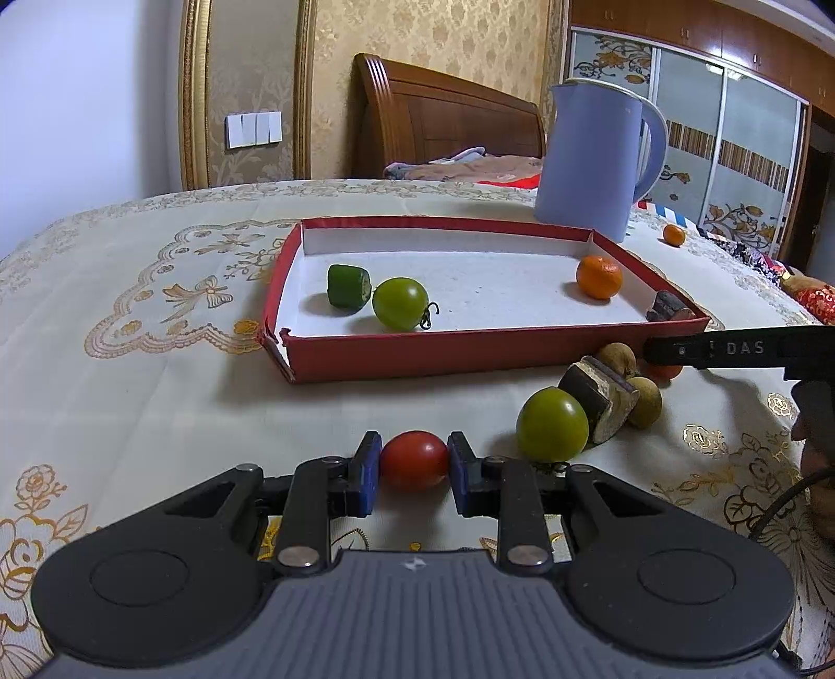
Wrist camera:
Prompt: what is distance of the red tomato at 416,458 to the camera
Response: 13.3 cm.

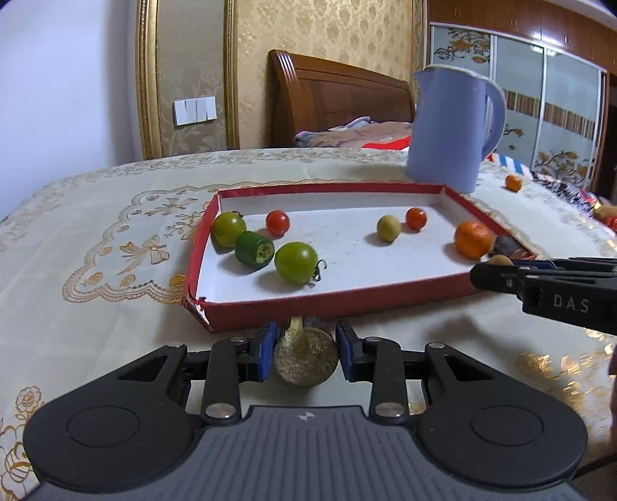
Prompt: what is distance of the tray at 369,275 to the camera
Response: 25.1 cm.

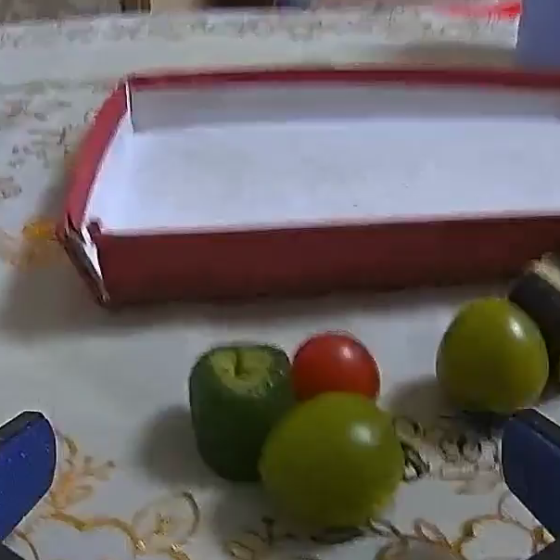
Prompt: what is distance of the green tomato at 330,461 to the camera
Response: 15.6 cm.

